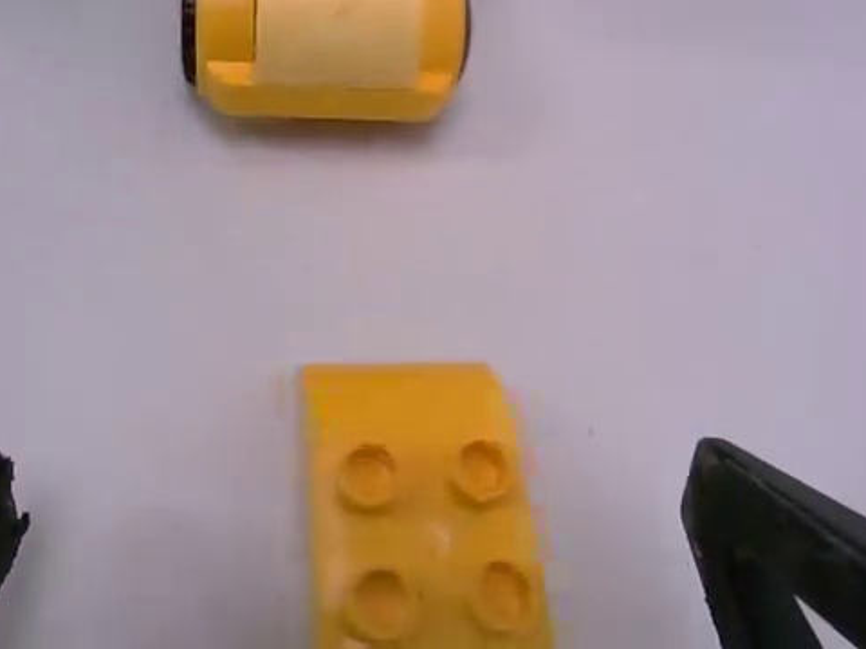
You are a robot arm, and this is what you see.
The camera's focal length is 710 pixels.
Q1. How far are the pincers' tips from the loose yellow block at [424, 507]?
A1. Around 1.2 centimeters to the loose yellow block at [424, 507].

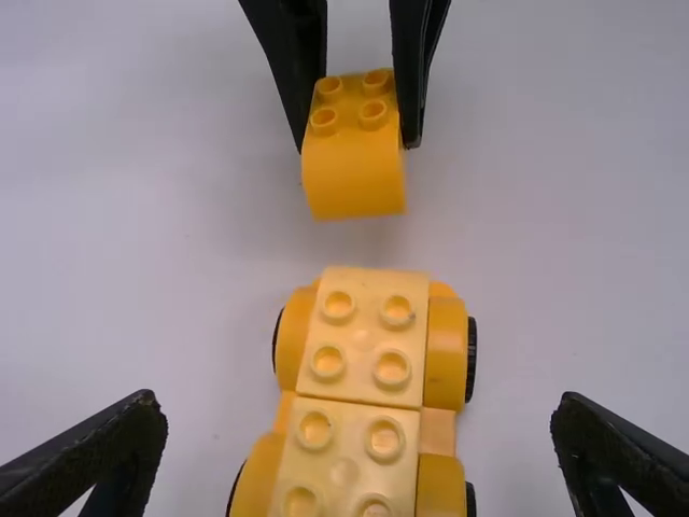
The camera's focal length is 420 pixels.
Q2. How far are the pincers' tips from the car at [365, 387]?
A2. Around 1.1 centimeters to the car at [365, 387].

